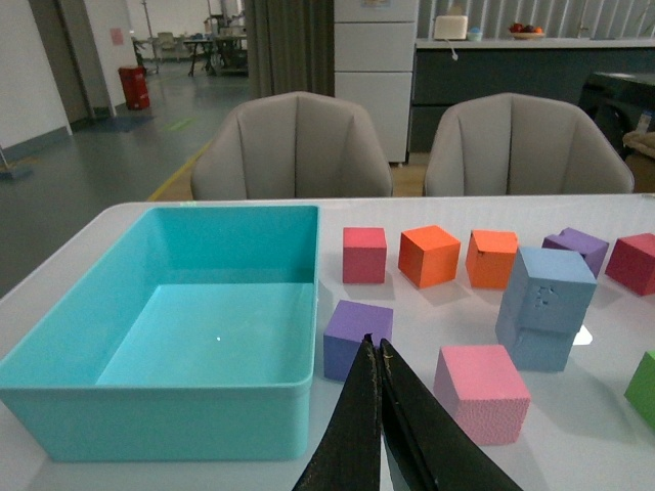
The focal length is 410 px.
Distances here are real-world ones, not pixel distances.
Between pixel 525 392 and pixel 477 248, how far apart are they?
0.246 metres

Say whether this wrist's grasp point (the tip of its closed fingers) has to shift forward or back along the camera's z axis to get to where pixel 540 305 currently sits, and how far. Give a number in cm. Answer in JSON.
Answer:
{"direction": "forward", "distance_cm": 28.0}

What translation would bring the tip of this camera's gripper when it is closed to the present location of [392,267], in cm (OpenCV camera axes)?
(8.9, 0.3, 51.1)

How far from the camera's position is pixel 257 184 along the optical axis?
1.032 m

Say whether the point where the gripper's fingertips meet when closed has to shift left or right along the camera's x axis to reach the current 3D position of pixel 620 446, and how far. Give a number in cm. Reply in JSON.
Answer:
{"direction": "right", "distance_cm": 24.7}

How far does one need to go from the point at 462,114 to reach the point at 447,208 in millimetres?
329

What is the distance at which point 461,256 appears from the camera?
0.637m

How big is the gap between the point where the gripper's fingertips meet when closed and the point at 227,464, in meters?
0.302

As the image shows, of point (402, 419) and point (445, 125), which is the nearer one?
point (402, 419)

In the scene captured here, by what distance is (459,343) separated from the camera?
471 millimetres

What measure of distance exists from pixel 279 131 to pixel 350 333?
0.742 m

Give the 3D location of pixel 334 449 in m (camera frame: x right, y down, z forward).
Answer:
(0.001, 0.031, 0.064)

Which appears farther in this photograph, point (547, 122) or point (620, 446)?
point (547, 122)

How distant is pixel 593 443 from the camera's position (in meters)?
0.355

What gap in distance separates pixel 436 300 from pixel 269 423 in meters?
0.306

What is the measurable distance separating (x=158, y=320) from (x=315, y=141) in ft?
2.103

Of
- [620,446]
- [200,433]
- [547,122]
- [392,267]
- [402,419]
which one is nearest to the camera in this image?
[402,419]

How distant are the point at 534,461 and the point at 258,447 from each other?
0.232 m

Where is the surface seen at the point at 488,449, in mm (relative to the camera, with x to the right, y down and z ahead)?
(140, 172, 351)

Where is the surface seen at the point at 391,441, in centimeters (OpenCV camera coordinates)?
(1.3, 3.8, 8.1)

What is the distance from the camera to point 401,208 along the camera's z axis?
0.807m

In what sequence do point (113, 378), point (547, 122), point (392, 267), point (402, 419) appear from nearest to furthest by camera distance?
1. point (402, 419)
2. point (113, 378)
3. point (392, 267)
4. point (547, 122)

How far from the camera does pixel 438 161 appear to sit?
0.960 metres

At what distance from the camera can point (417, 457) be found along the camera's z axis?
0.067m

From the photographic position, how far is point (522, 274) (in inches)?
15.50

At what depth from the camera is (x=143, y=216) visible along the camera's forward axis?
536 mm

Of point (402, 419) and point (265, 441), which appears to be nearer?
point (402, 419)
